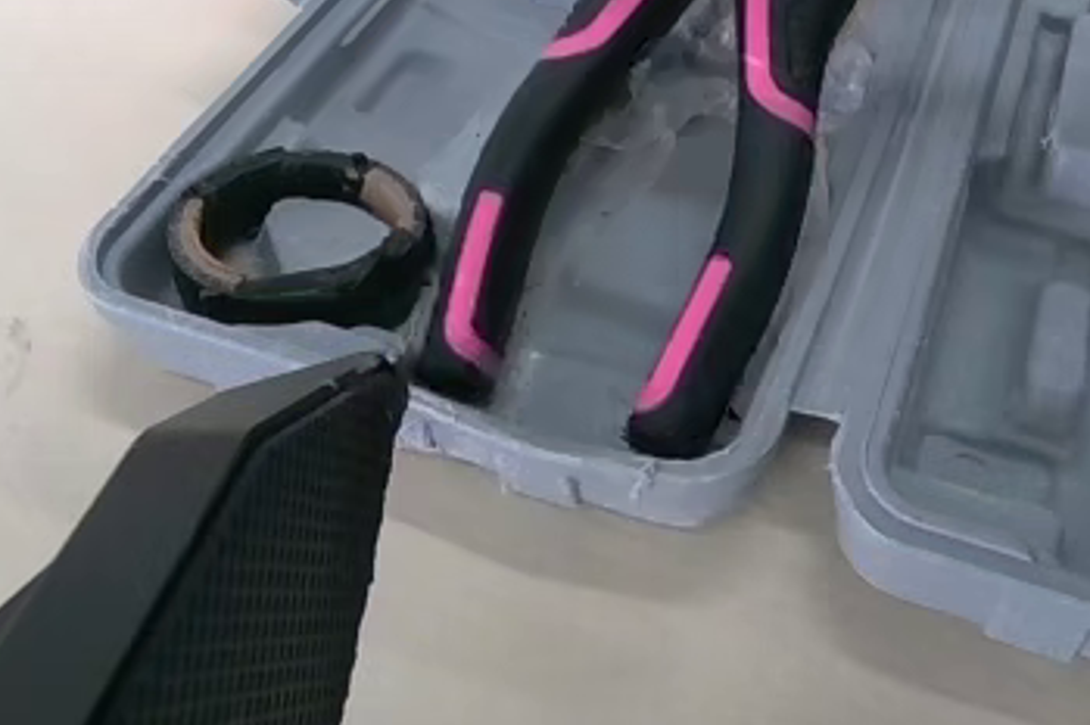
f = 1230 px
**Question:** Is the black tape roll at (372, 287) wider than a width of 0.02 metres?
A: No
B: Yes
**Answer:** B

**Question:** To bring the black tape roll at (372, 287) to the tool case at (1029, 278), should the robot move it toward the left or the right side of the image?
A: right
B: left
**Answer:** A

